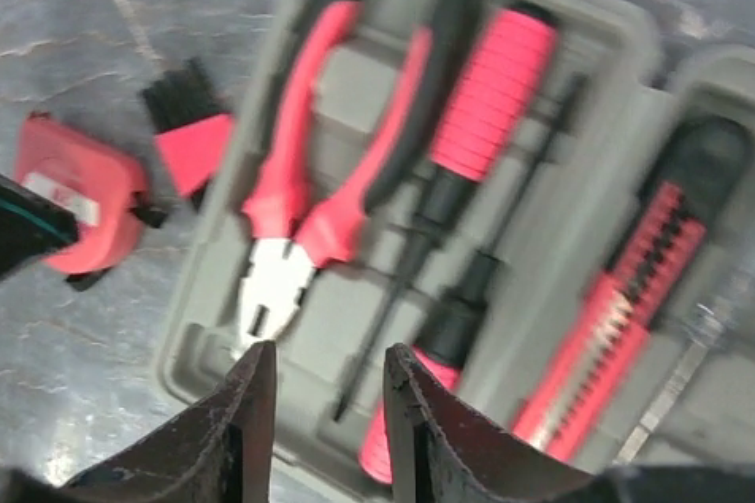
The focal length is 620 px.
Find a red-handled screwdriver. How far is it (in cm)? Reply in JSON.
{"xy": [509, 57], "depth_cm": 19.6}
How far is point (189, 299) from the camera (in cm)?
25.2
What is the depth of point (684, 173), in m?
0.189
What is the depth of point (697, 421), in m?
0.208
